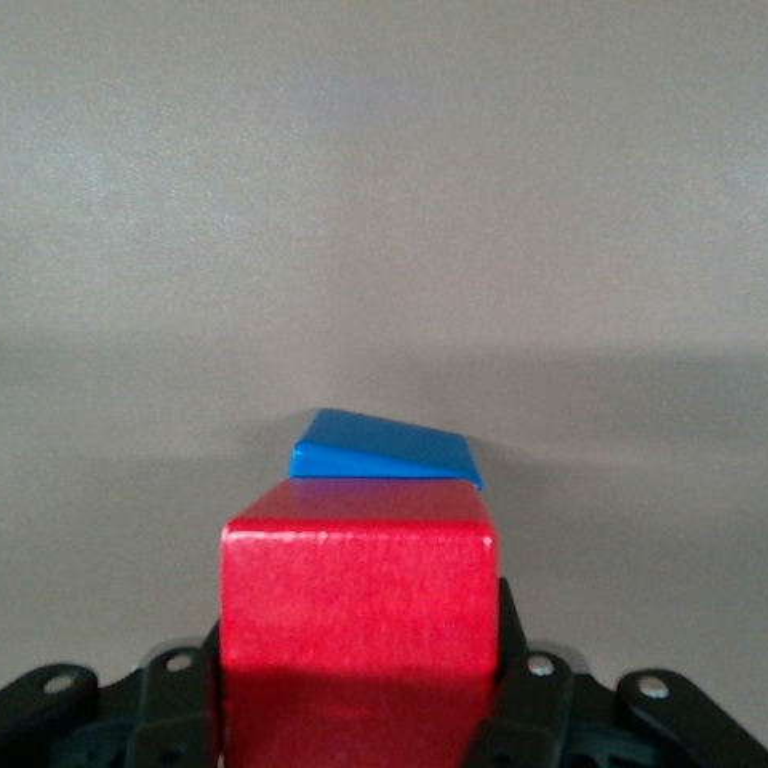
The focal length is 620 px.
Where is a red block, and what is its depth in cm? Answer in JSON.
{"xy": [362, 599], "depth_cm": 11.8}
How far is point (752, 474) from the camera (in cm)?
21.2
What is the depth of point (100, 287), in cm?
20.1
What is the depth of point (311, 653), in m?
0.12
